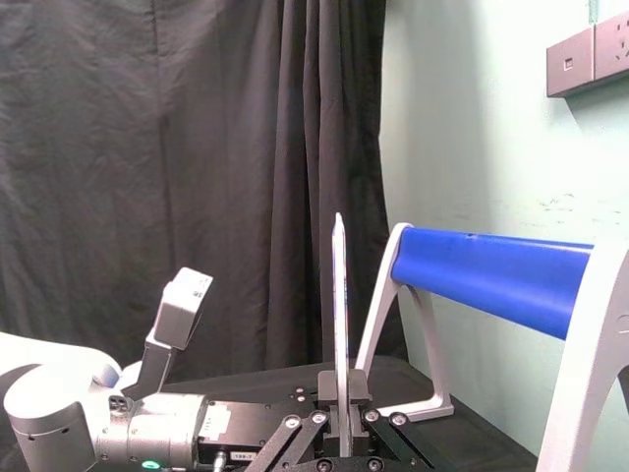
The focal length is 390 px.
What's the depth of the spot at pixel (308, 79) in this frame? about 973 mm
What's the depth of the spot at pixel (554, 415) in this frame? about 251 mm
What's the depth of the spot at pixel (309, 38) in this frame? about 965 mm
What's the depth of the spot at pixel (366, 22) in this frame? about 1019 mm
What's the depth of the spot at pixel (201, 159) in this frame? about 1160 mm
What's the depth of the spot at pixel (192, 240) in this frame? about 1179 mm
